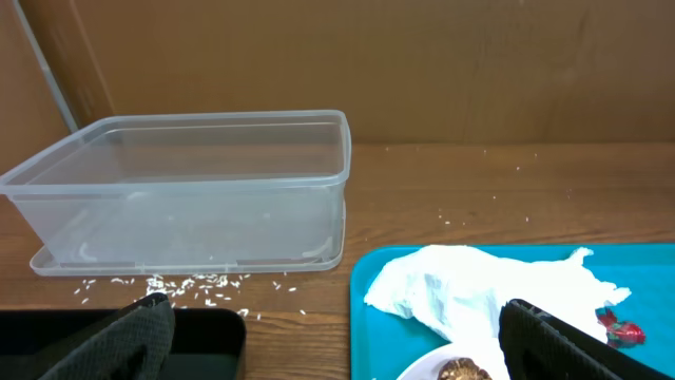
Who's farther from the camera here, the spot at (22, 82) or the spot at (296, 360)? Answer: The spot at (22, 82).
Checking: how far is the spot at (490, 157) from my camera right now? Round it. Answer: Approx. 0.55 m.
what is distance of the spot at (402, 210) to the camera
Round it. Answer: Approx. 0.43 m.
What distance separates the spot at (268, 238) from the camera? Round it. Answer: Approx. 0.33 m.
